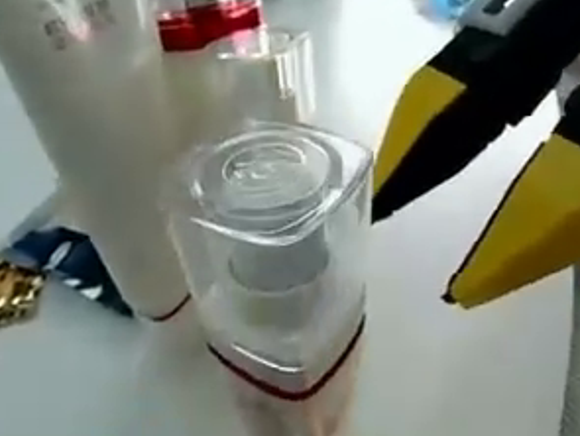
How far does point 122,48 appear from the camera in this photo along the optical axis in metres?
0.103

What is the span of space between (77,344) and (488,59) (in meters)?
0.207

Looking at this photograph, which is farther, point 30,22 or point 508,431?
point 508,431

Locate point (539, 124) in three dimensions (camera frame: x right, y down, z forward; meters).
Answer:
(0.229, -0.094, 0.328)

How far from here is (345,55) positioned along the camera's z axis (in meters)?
0.465

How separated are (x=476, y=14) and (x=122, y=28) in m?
0.107

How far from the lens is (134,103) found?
111 millimetres

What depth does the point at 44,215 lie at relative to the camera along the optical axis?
26.4 centimetres

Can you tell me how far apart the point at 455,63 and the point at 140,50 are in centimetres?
9.1

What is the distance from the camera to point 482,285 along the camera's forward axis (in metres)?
0.085

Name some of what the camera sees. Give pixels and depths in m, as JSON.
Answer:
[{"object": "red collar", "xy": [209, 24], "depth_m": 0.126}, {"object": "white tube", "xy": [79, 57], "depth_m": 0.091}]

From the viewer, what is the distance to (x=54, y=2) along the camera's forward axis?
0.265ft

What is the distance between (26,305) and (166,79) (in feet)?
0.528

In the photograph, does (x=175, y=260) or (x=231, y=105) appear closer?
(x=231, y=105)

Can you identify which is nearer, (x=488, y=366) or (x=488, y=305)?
(x=488, y=366)

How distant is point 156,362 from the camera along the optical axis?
17.0 cm

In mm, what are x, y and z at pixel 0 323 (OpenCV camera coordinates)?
(-165, 54, 191)

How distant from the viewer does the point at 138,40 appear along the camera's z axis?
0.108 m
